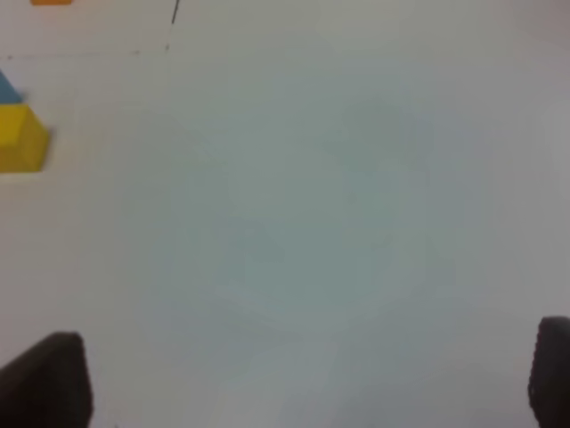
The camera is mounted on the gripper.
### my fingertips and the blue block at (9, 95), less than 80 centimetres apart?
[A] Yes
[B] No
A

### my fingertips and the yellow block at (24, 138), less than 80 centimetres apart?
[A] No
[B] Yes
B

